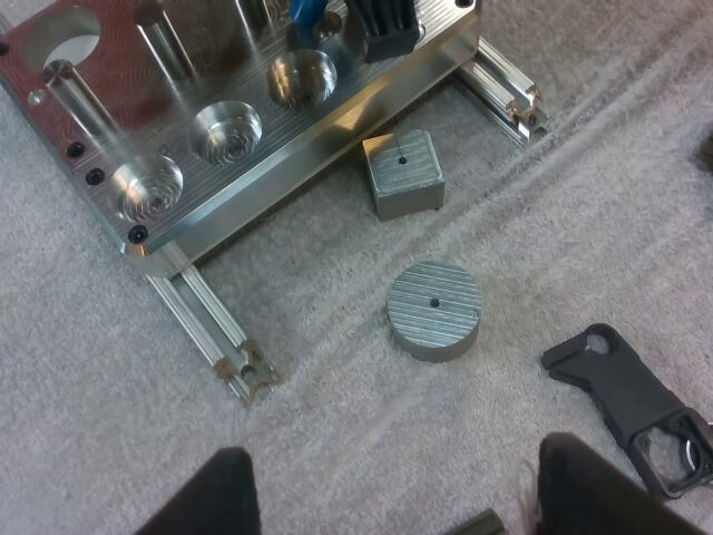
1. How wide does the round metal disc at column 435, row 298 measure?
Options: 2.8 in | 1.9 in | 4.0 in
1.9 in
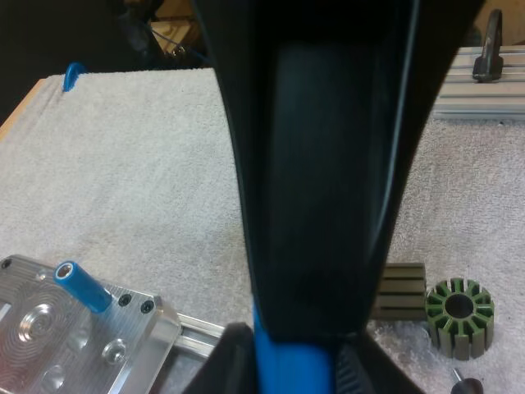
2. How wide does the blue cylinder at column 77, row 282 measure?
0.7 in
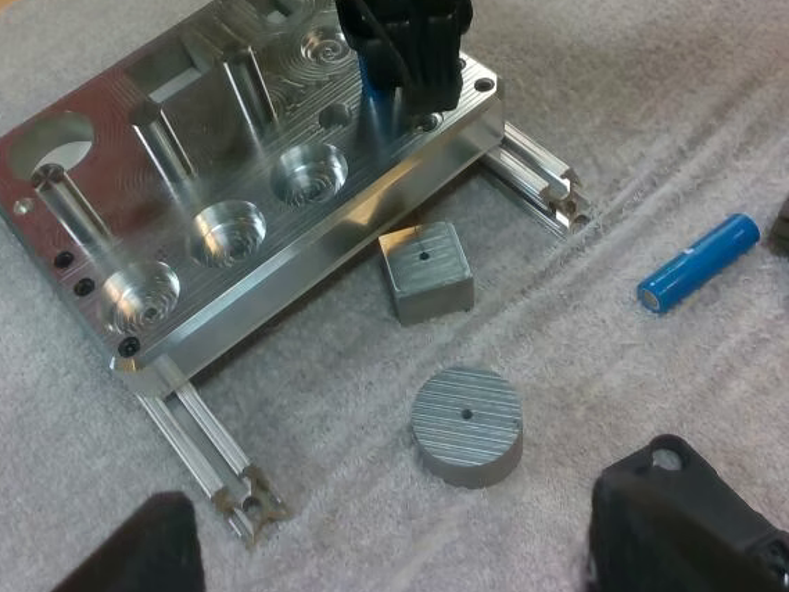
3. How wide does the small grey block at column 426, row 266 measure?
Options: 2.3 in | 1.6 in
1.6 in
